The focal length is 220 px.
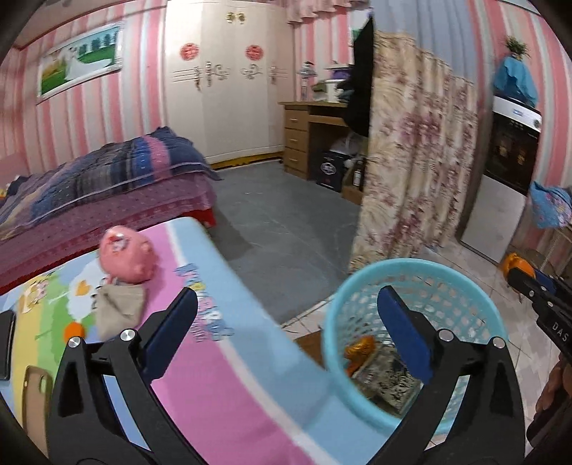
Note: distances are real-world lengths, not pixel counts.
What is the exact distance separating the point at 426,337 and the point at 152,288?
1.014 feet

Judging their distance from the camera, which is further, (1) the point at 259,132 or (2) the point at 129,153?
(1) the point at 259,132

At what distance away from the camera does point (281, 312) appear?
81.7cm

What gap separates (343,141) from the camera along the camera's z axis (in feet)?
5.773

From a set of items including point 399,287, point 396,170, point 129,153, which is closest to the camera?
point 399,287

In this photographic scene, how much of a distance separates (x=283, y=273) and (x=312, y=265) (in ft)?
0.482

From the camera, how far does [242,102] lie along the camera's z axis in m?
2.171

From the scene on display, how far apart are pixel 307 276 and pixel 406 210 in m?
0.514

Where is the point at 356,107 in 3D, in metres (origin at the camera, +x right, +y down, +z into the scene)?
(0.437, -0.746, 1.185)

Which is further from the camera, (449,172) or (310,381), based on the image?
(449,172)

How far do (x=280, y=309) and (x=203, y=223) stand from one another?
580 mm

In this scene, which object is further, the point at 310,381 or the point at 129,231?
the point at 129,231

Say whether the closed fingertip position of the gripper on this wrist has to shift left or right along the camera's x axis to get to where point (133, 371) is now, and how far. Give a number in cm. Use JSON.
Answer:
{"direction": "left", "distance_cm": 4.6}

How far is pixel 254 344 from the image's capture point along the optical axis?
204 mm

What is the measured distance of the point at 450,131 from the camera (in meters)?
0.698

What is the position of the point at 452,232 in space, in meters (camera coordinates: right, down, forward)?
(0.951, 0.028, 1.006)

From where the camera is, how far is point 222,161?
2.363m

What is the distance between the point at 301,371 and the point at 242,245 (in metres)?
1.038

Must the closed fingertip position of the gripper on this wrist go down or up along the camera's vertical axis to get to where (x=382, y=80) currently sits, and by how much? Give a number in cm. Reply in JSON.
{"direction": "up", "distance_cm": 46.3}

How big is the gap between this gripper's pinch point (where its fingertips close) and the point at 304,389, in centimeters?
11.8

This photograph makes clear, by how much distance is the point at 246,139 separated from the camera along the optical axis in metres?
2.412

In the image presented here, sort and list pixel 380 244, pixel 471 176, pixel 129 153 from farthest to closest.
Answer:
pixel 471 176, pixel 129 153, pixel 380 244

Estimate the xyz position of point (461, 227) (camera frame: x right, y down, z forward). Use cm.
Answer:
(116.3, -0.1, 112.8)

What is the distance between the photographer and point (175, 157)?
35.15 inches

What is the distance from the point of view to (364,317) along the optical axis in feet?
1.005

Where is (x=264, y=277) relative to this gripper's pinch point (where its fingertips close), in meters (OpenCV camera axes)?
(-0.097, 0.188, 0.851)

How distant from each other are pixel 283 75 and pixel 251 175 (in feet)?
4.559
